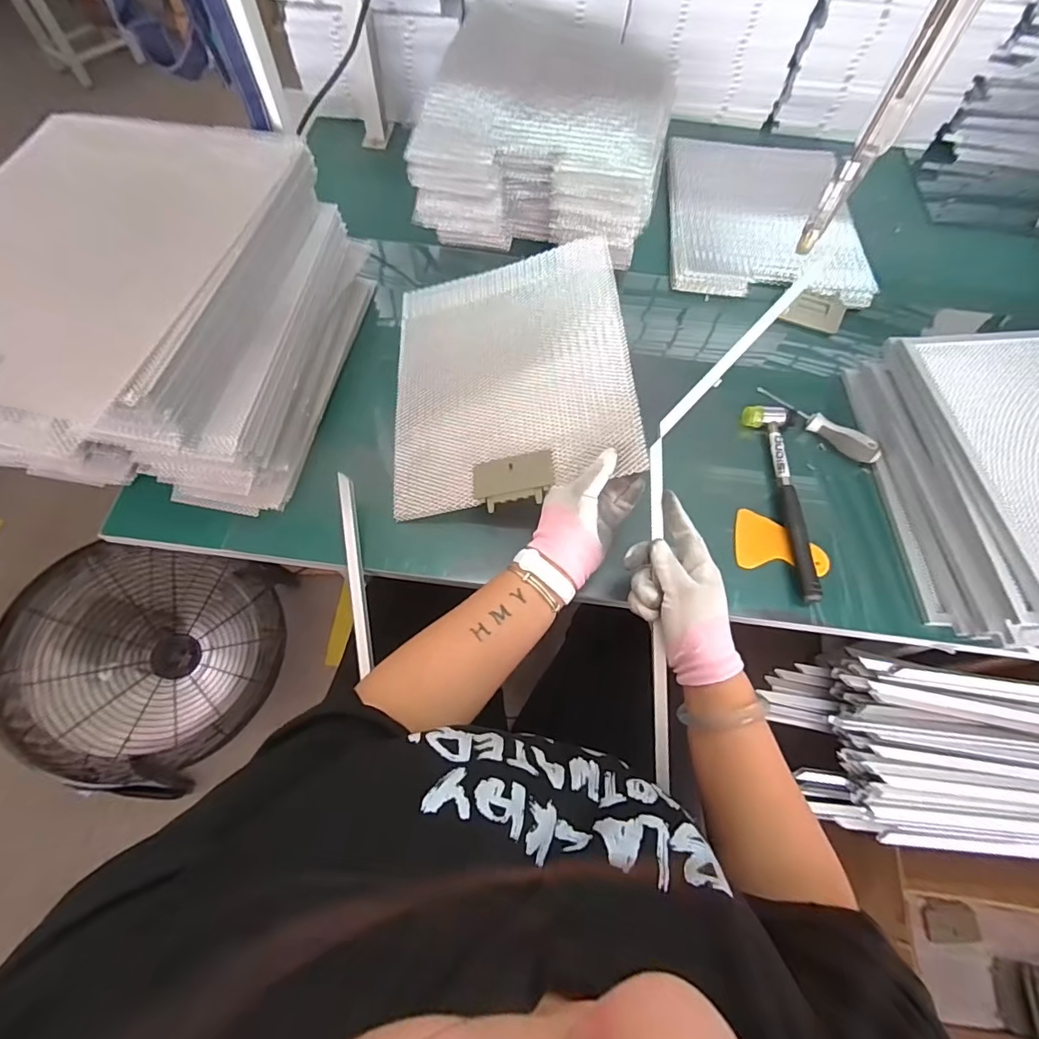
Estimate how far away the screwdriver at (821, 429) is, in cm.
61.6
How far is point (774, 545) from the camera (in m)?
0.553
